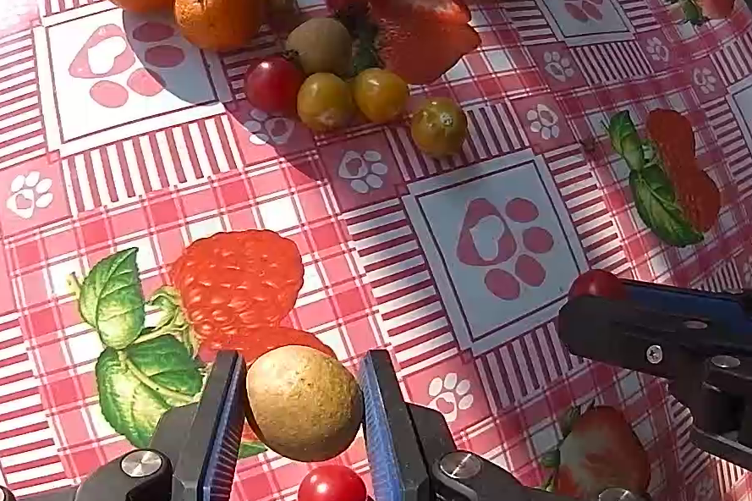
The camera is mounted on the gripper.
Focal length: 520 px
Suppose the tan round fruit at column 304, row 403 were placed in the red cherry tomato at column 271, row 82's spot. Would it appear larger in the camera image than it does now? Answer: no
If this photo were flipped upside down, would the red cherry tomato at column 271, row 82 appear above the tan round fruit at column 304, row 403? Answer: no
